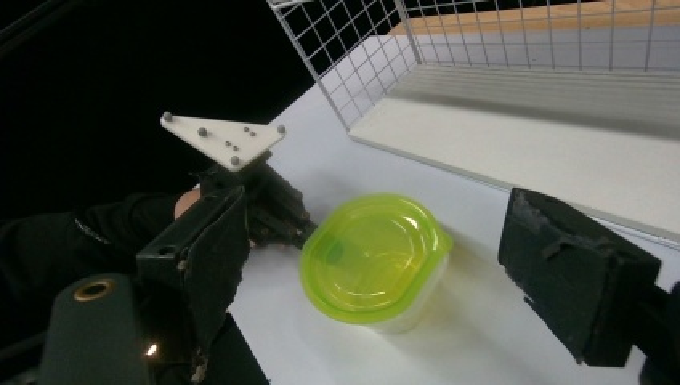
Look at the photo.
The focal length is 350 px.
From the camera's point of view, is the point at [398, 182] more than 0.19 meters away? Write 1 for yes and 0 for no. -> 1
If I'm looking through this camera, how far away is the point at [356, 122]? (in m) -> The camera is 0.472 meters from the point at [356, 122].
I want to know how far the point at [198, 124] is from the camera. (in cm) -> 26.2 centimeters.
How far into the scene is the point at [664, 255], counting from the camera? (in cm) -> About 21.7 centimeters from the camera.
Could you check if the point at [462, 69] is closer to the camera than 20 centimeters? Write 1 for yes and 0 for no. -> 0
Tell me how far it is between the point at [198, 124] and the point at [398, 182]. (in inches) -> About 8.2 inches, straight-line.
